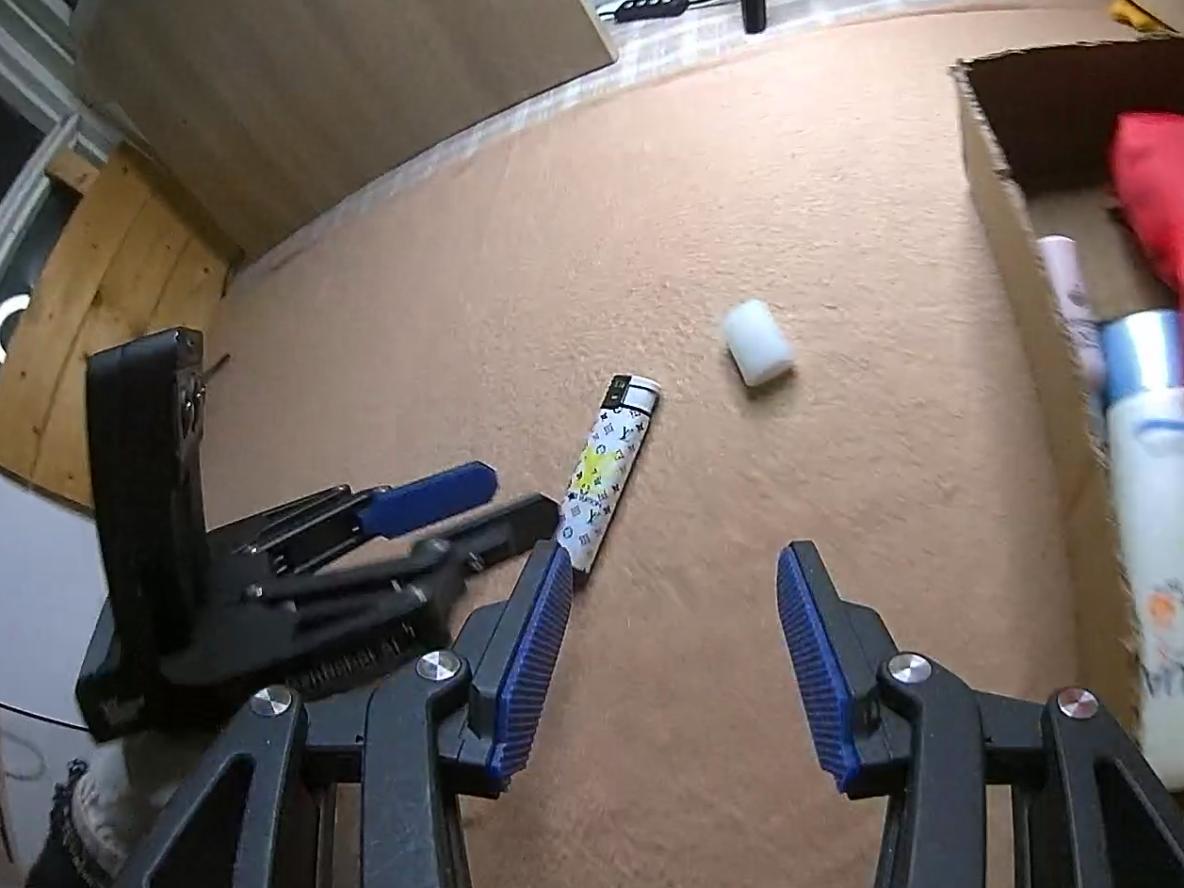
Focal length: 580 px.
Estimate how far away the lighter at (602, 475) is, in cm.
24.4
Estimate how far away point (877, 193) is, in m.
0.24
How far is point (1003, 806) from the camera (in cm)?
12.9
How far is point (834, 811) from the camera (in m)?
0.15
